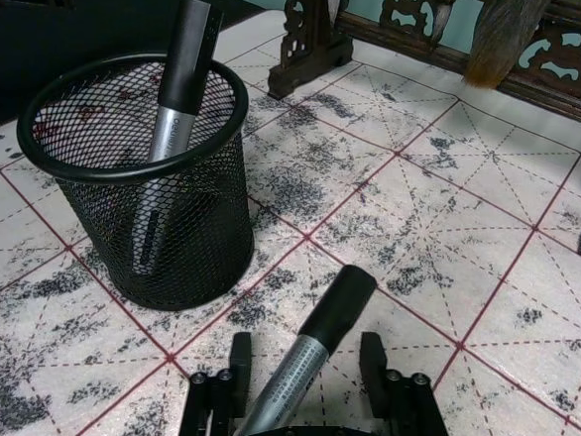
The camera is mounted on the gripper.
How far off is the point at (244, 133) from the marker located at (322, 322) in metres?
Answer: Approximately 0.176m.
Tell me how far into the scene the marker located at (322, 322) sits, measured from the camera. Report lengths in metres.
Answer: Approximately 0.182m.
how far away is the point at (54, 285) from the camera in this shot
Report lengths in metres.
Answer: Approximately 0.210m.
